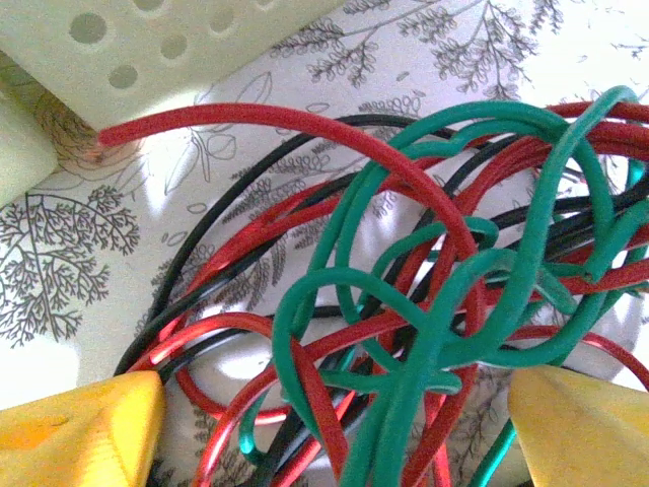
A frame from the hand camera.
| closest to lens, the surface at [334, 111] or the surface at [419, 288] | the surface at [419, 288] |
| more distant: the surface at [212, 130] or the surface at [243, 445] | the surface at [212, 130] |
| the surface at [81, 321] depth (from camera) | 10.5 cm |
| estimated 3D distance, the surface at [212, 130] to the surface at [243, 445] | 8.8 cm |
| dist the surface at [334, 111] to the surface at [92, 33] | 6.5 cm |
